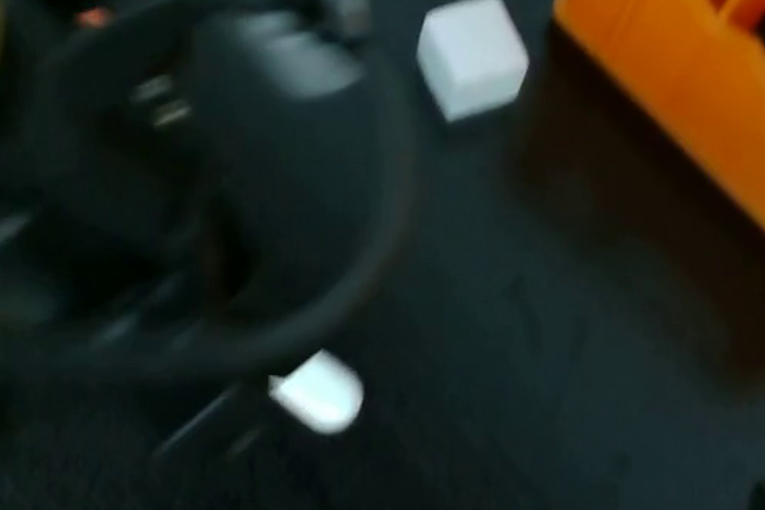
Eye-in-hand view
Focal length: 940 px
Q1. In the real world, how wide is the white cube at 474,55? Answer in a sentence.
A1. The real width of the white cube at 474,55 is roughly 0.04m.

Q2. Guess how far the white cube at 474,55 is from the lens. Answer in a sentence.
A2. The estimated depth of the white cube at 474,55 from the camera is 0.38m.

